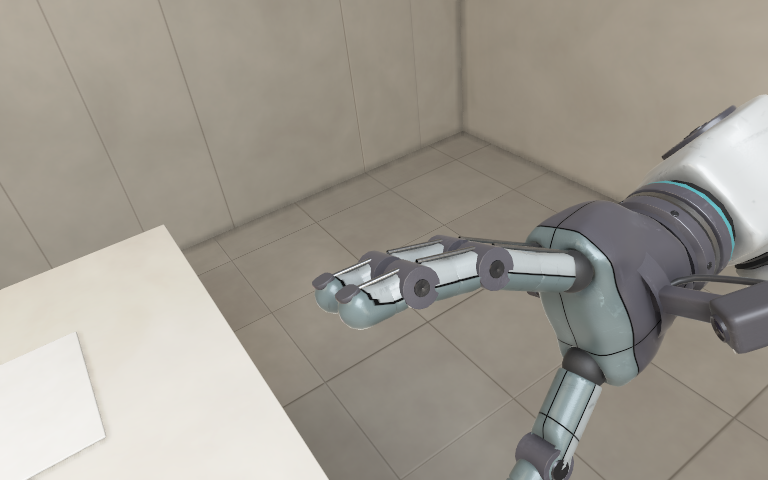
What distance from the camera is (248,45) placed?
6.866 ft

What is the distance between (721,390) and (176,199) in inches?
78.97

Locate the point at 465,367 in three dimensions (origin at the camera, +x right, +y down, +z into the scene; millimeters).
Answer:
(250, 391, 1654)

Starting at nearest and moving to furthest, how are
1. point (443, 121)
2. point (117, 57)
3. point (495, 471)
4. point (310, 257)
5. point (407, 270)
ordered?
point (407, 270), point (495, 471), point (117, 57), point (310, 257), point (443, 121)

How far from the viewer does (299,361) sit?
1.746m

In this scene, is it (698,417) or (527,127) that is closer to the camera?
(698,417)

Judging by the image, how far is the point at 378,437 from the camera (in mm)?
1492

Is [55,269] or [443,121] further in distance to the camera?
[443,121]

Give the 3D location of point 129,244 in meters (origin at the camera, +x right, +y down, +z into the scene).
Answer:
(-0.514, 0.009, 1.091)

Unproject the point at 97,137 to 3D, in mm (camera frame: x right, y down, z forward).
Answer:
(-1028, -368, 1936)

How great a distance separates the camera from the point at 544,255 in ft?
0.749

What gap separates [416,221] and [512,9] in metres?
0.997

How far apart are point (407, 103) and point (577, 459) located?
71.43 inches

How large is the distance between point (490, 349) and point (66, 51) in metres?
1.680

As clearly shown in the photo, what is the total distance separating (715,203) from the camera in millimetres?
271

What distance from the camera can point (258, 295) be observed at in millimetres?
2031

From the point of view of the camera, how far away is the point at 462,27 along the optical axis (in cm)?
261.9

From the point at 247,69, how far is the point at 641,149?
61.47 inches

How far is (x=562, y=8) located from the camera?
2.103 m

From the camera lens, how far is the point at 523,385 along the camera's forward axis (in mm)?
1578

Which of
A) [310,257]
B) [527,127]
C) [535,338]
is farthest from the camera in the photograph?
[527,127]

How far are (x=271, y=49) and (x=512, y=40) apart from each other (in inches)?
41.34

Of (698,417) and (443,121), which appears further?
(443,121)
